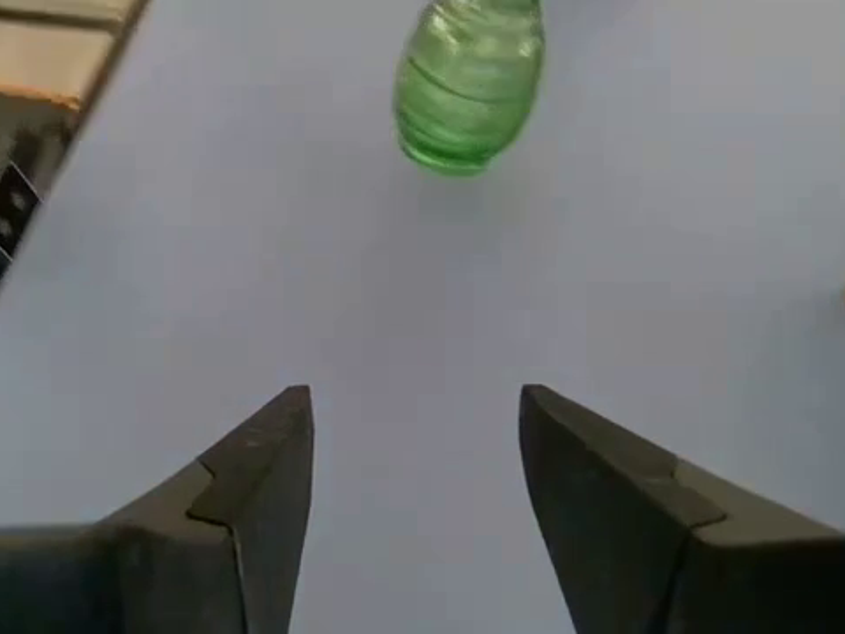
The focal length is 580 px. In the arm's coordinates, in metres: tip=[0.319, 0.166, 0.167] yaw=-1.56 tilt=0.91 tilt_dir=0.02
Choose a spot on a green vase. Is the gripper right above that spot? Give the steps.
Green vase: pixel (470, 80)
Where the gripper would land: (386, 560)
Error right in the image ≈ 0.040 m
Error up in the image ≈ 0.200 m
Image right, in the arm's axes = (cos(yaw), sin(yaw)) = (cos(-1.56), sin(-1.56)) = (0.011, -1.000)
Image up, in the arm's axes = (-sin(yaw), cos(yaw)) = (1.000, 0.011)
Move = error right × image right + error up × image up = 0.040 × (0.011, -1.000) + 0.200 × (1.000, 0.011) = (0.200, -0.038) m
New position = tip + move = (0.319, 0.166) + (0.200, -0.038) = (0.519, 0.128) m
Length of the move = √(0.200² + (-0.038)²) = 0.204 m
Lined up (within 0.02 m)? 0.204 ≥ 0.02, so no
